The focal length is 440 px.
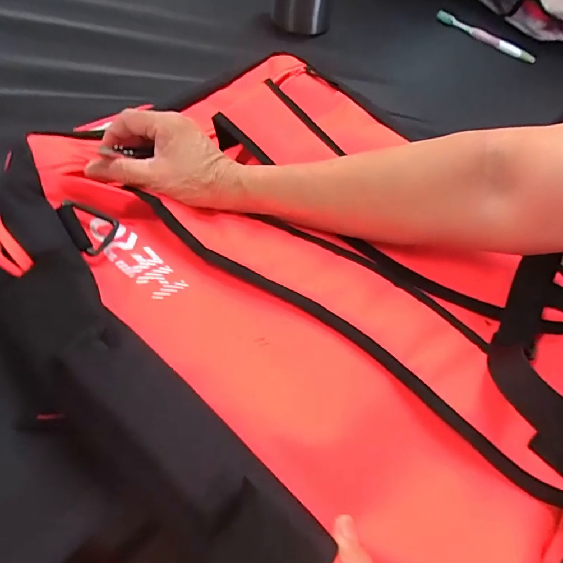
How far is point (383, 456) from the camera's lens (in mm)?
305

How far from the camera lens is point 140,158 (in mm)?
373

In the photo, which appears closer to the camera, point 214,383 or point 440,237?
point 214,383

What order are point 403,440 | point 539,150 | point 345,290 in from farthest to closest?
1. point 345,290
2. point 403,440
3. point 539,150

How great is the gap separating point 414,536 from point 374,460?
4.8 cm

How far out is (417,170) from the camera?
0.33 m

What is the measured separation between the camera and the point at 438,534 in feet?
0.93

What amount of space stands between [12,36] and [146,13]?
18.7 centimetres

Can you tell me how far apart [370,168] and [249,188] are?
104 mm

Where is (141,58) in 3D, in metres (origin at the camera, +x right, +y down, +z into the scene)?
(-0.197, -0.314, 0.601)

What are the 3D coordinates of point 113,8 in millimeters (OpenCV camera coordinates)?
(-262, -427, 662)

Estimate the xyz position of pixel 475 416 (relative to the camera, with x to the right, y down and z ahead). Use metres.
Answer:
(0.132, 0.091, 0.300)

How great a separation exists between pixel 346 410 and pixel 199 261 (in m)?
0.17

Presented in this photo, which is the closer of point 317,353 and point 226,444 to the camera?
point 226,444

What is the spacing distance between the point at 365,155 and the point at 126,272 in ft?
0.70

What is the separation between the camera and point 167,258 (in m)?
0.37

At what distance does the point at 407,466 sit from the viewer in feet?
1.00

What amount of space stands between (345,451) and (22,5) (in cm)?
74.6

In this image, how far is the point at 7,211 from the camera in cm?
31.1

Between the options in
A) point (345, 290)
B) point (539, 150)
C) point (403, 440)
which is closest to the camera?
point (539, 150)

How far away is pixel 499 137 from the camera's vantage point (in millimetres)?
305

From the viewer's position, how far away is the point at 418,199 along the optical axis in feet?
1.07

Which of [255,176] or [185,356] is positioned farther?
[255,176]
